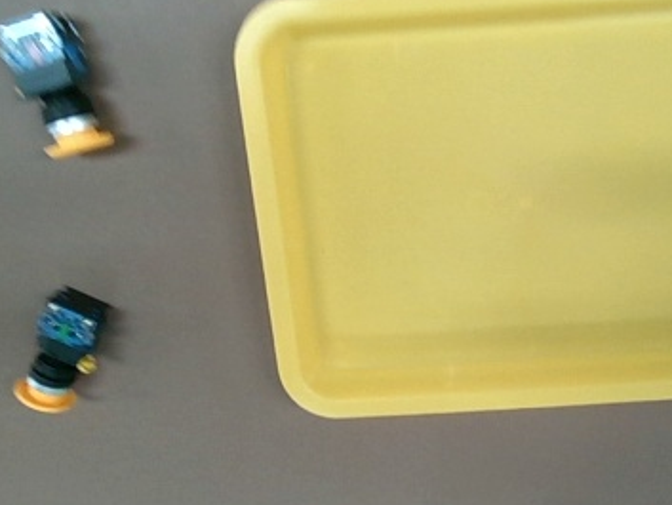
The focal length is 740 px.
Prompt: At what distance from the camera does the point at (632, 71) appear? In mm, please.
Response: ~429 millimetres

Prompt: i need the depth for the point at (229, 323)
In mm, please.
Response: ~511 millimetres

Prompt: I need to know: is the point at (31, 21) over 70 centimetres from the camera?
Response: No

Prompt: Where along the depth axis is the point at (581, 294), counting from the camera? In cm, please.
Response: ~47.3 centimetres

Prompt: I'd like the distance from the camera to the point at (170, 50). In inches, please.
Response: ~18.2 inches

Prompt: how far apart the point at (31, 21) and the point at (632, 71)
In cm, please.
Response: ~35.0 centimetres

